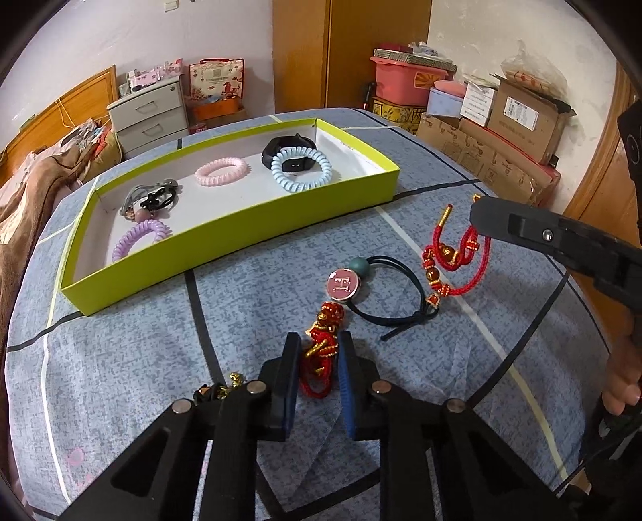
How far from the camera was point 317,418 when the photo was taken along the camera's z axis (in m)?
0.103

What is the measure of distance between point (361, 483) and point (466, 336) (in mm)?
103

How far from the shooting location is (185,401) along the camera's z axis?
66 mm

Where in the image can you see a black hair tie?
[384,292]

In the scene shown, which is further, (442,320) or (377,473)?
(442,320)

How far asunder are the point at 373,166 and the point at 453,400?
7.96 inches

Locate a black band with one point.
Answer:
(287,144)

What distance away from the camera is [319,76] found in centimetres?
79.8

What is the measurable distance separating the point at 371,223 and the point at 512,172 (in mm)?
547

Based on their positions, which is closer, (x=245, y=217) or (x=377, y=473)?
(x=377, y=473)

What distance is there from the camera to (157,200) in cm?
18.8

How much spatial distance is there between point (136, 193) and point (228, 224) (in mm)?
135

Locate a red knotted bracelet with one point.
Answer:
(321, 348)

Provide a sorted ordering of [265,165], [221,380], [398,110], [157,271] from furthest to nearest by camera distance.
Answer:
[398,110], [265,165], [157,271], [221,380]

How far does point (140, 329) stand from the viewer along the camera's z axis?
0.405 feet

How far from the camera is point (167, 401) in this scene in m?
0.101

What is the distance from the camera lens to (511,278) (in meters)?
0.158

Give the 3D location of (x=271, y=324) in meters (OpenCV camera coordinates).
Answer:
(-0.025, 0.026, 0.133)

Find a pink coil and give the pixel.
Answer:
[221,171]

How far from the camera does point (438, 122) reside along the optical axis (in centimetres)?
55.1

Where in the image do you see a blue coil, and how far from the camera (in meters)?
(301, 170), 0.225 meters

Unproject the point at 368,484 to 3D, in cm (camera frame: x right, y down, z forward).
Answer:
(2.3, 9.6, 8.2)

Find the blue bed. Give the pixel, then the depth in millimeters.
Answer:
(120, 380), 102 millimeters
